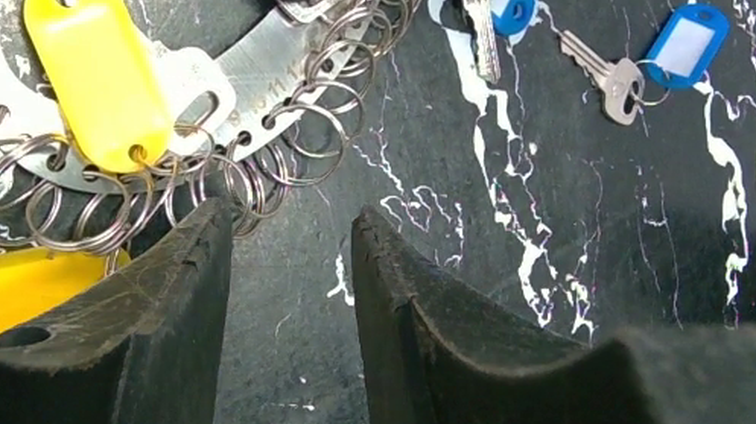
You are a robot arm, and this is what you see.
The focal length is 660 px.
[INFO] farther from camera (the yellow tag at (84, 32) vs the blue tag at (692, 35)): the blue tag
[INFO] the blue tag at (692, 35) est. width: 2.2 cm
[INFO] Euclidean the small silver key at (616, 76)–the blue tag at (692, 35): 4.5 cm
